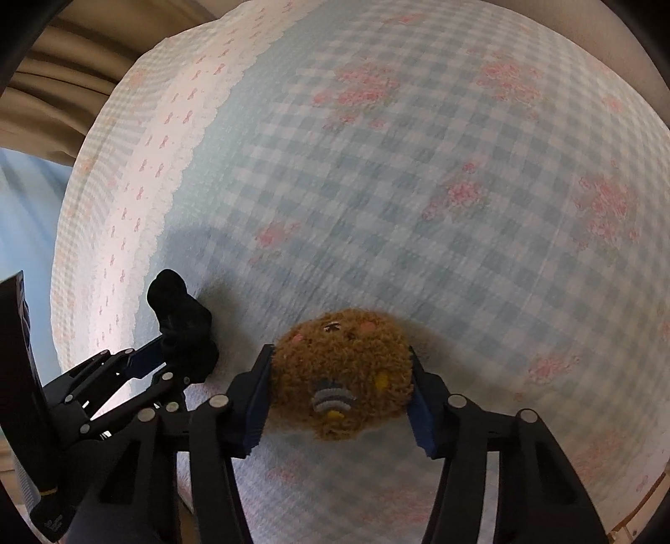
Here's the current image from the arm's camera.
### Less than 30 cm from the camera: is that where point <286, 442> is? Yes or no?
Yes.

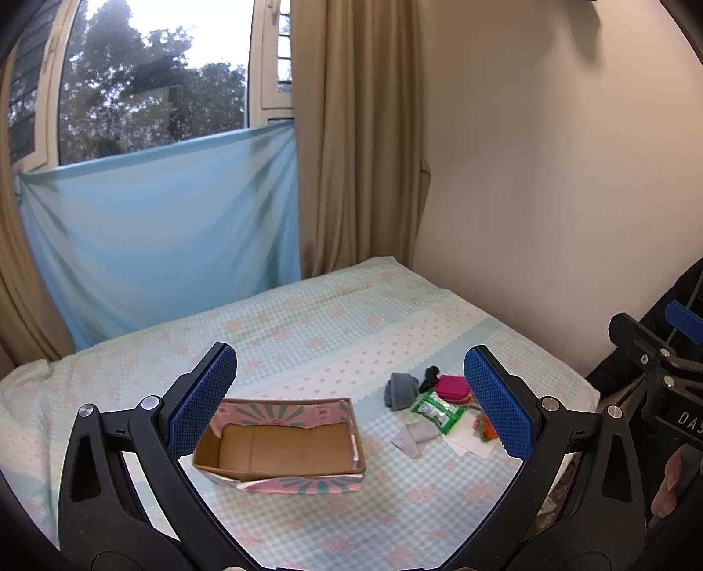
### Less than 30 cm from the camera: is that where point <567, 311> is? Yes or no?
No.

